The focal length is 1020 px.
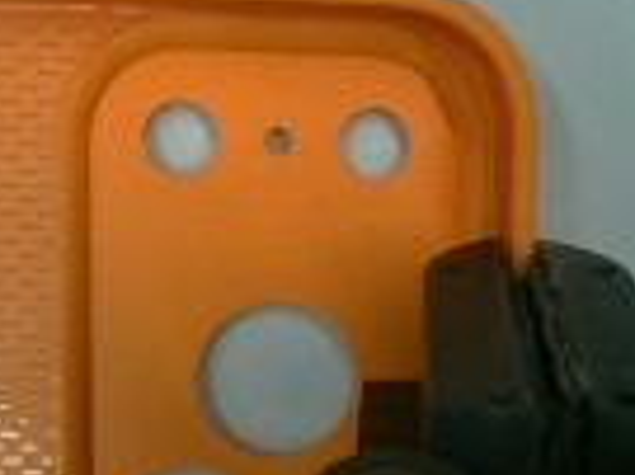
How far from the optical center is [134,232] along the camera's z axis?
0.361ft

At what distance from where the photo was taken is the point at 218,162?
110 millimetres

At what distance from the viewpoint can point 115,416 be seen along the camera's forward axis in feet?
0.366

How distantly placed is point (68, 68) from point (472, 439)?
61 millimetres

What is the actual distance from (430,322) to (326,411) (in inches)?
1.39

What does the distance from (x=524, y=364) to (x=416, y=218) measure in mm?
37

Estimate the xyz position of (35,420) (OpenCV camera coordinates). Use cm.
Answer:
(-2.9, 1.9, 11.1)

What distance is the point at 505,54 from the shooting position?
8.9cm

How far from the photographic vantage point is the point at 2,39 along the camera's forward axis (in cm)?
10.7

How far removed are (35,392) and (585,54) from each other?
7.0cm

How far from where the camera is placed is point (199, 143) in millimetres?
112

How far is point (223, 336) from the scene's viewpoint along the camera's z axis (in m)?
0.113

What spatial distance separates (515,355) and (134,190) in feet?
0.162

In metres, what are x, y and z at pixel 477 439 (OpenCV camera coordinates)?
(0.011, 0.014, 0.069)

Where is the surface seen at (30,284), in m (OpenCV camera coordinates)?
(-0.029, 0.005, 0.110)

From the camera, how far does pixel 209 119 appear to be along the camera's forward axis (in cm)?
11.1

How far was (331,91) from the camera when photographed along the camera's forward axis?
109mm

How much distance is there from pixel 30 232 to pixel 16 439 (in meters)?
0.022
